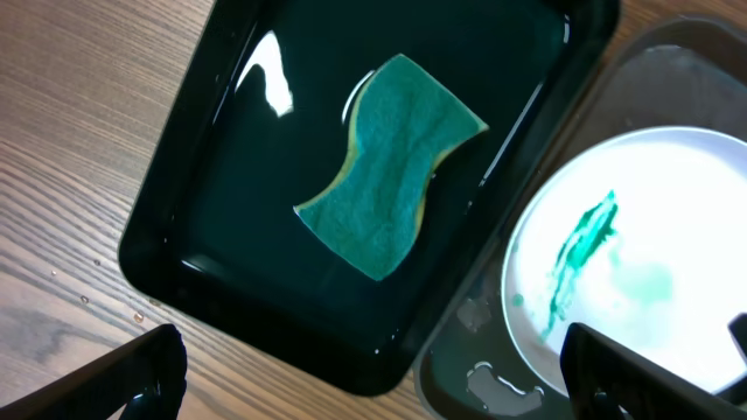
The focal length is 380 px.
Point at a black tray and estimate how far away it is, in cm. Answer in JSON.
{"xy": [222, 254], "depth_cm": 25.9}
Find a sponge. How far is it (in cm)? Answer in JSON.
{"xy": [413, 123], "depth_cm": 20.9}
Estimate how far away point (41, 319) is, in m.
0.273
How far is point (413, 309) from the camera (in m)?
0.262
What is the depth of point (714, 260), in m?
0.244
